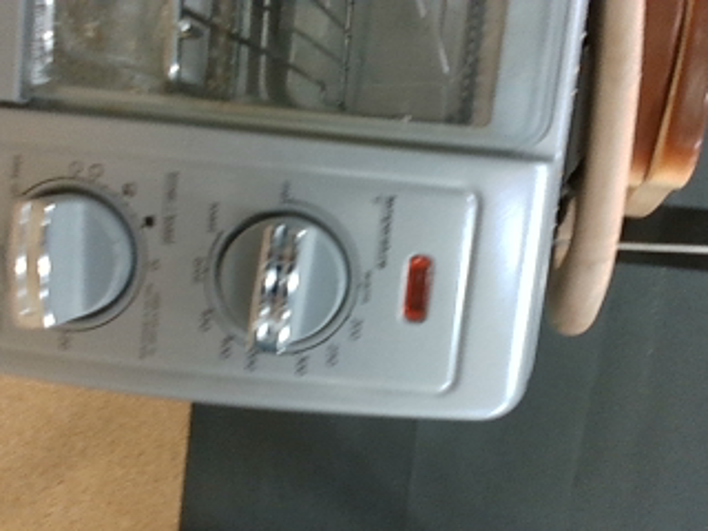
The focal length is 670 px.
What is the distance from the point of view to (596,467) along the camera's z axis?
0.514m

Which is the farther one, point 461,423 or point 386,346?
point 461,423

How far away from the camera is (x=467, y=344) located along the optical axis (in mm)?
199

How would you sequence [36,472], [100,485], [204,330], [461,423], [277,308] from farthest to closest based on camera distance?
1. [461,423]
2. [100,485]
3. [36,472]
4. [204,330]
5. [277,308]

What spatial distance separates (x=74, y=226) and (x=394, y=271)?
88mm

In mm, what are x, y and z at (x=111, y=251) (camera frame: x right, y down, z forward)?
(-70, -3, 189)

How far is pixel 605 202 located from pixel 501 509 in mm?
389

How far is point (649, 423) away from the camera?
1.642ft

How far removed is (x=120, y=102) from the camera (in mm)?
193

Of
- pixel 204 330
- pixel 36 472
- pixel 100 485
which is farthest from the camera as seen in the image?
pixel 100 485

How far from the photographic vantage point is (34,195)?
0.631ft

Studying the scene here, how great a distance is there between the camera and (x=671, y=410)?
496 mm

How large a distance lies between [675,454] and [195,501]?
391 mm

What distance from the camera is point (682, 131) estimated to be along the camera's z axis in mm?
230

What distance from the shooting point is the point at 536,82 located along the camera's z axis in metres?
0.195

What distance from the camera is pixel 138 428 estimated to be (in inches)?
19.32

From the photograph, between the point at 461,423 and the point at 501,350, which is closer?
the point at 501,350

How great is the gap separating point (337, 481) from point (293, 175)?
1.406ft

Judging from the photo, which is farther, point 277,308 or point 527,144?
point 527,144

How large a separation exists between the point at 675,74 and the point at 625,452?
1.164ft

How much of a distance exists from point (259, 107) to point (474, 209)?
0.068m

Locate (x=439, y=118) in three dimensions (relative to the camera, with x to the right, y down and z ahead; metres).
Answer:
(0.022, -0.042, 0.198)

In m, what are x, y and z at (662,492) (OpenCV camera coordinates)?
(0.221, 0.170, 0.504)
